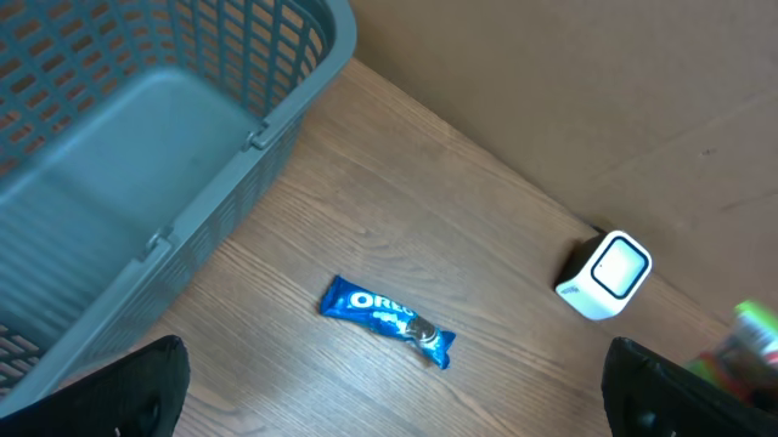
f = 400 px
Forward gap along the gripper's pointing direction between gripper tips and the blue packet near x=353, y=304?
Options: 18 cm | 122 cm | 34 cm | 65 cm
34 cm
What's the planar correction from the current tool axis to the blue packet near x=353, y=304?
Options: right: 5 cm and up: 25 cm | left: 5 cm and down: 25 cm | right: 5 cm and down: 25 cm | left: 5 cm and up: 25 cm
left: 5 cm and down: 25 cm
